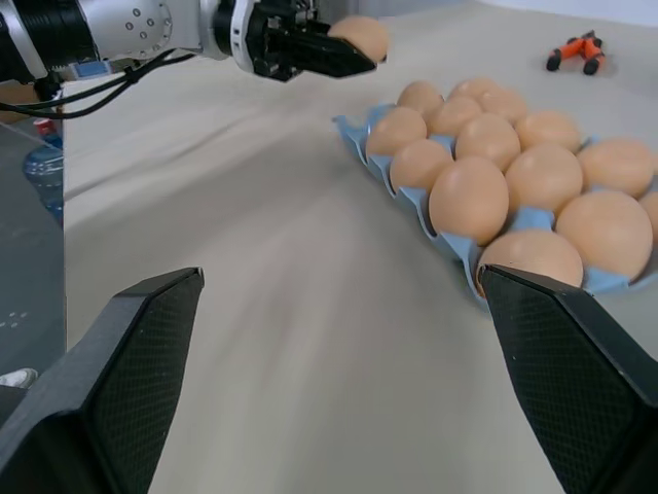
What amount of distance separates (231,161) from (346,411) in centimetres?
25.8

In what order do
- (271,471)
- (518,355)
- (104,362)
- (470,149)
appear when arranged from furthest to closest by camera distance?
1. (470,149)
2. (271,471)
3. (518,355)
4. (104,362)

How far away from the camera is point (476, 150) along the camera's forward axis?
258mm

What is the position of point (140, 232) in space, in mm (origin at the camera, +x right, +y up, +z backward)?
(-133, 9, -291)

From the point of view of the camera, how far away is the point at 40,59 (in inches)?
10.38

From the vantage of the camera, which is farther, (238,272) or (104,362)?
(238,272)

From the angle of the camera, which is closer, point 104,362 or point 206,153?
point 104,362

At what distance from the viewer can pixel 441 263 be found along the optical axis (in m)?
0.245

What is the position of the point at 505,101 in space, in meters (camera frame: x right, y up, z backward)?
(0.136, 0.108, -0.304)

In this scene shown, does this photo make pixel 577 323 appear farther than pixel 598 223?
No

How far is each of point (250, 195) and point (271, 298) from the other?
0.383 ft

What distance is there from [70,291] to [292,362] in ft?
0.499

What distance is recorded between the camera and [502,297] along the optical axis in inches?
3.75

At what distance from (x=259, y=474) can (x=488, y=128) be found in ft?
0.773

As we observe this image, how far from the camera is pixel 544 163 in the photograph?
22.7 centimetres

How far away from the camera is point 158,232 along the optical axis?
28.9 centimetres

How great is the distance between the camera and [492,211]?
8.25 inches

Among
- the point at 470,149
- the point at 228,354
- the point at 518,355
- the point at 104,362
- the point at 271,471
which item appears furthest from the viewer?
the point at 470,149

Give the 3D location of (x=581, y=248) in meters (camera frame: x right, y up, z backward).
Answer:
(0.123, -0.002, -0.193)

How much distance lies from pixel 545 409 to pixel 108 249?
0.917 feet

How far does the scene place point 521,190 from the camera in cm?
22.5

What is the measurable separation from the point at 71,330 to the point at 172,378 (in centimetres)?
18.1

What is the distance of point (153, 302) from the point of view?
0.245 feet
